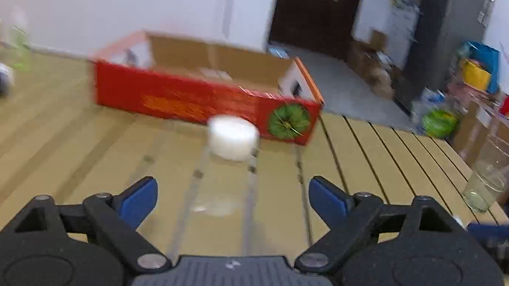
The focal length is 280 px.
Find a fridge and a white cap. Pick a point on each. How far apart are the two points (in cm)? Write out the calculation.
Fridge: pixel (456, 12), depth: about 167.9 cm
White cap: pixel (233, 138), depth: about 33.5 cm
Gap across the image: about 210.0 cm
Depth gap = 167.9 - 33.5 = 134.4 cm
Straight-line distance = sqrt(gap across the image^2 + depth gap^2) = sqrt(210.0^2 + 134.4^2) = 249.3 cm
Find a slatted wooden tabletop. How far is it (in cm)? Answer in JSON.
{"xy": [32, 160], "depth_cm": 25.2}
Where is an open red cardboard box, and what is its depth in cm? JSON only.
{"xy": [191, 101], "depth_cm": 37.8}
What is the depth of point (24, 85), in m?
0.402
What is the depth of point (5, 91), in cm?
36.0
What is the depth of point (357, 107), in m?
2.237
